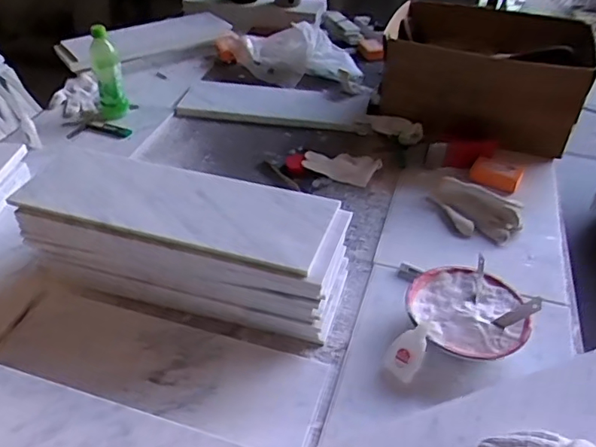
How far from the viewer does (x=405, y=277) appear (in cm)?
86.2

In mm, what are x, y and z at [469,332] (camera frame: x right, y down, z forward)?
(233, 148, 732)

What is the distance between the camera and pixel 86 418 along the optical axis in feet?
2.063

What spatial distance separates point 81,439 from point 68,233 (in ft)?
0.955

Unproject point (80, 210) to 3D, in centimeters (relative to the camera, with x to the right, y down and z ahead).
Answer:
(-30.7, -1.9, 75.6)

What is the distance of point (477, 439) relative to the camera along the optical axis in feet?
1.880

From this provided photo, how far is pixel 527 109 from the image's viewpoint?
42.82 inches

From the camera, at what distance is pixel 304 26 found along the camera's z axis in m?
1.348

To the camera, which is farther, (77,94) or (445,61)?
(77,94)

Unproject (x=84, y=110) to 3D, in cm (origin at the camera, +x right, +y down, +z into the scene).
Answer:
(-50.9, -26.8, 128.1)

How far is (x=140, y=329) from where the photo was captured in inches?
30.79

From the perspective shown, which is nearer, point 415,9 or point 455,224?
point 455,224

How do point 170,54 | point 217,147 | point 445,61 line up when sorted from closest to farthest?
1. point 445,61
2. point 217,147
3. point 170,54

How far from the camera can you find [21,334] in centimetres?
76.9

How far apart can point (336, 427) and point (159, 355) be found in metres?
0.266

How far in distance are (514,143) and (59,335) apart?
0.915 metres

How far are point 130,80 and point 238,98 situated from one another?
1.041 ft

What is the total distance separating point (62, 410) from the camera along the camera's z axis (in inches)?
25.00

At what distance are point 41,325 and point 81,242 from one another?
136mm

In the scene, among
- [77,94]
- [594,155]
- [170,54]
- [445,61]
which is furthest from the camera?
[594,155]

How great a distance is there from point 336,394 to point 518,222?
0.463 metres

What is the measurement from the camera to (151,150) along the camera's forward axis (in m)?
1.162

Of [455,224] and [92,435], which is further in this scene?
[455,224]
